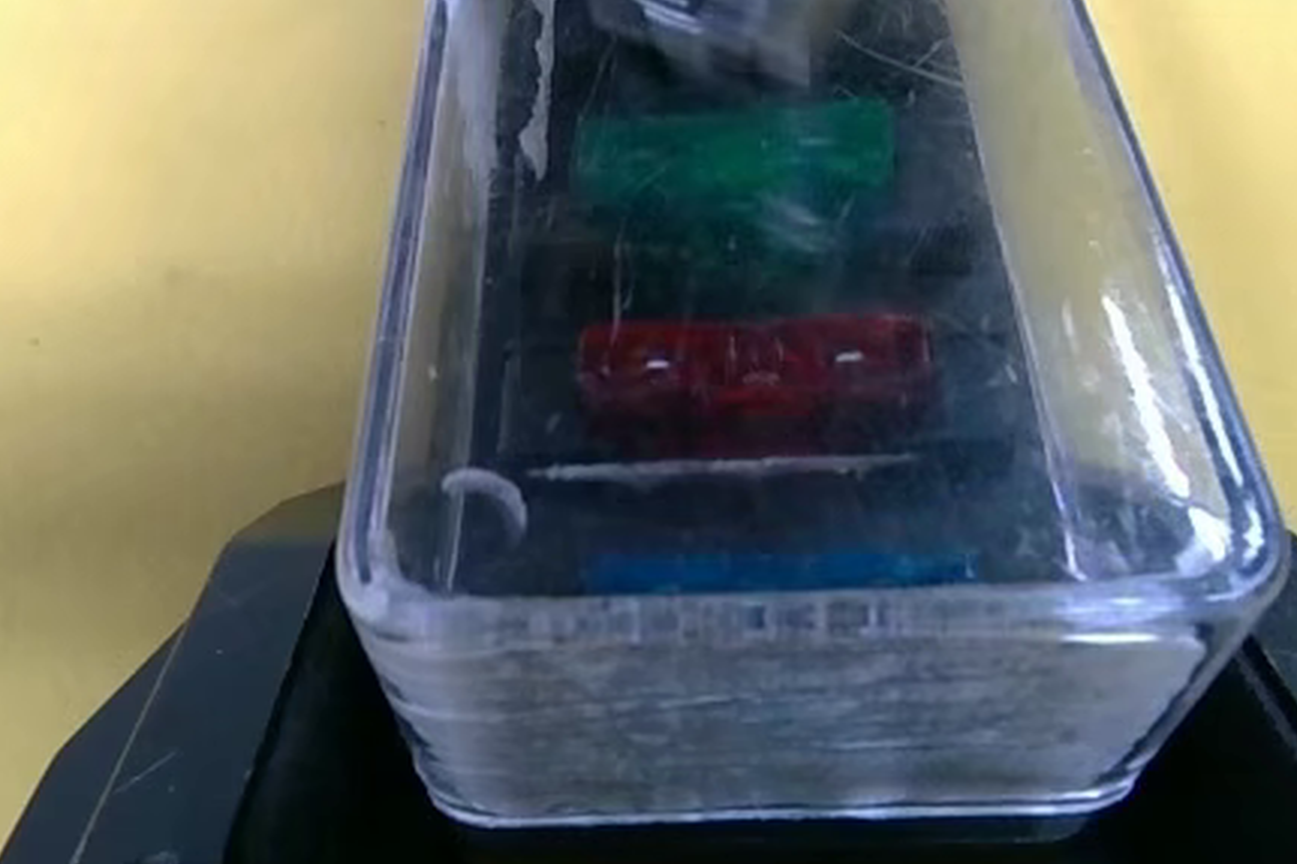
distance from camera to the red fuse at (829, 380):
6.3 centimeters
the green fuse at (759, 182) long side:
1.9 centimeters
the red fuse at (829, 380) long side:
1.8 centimeters
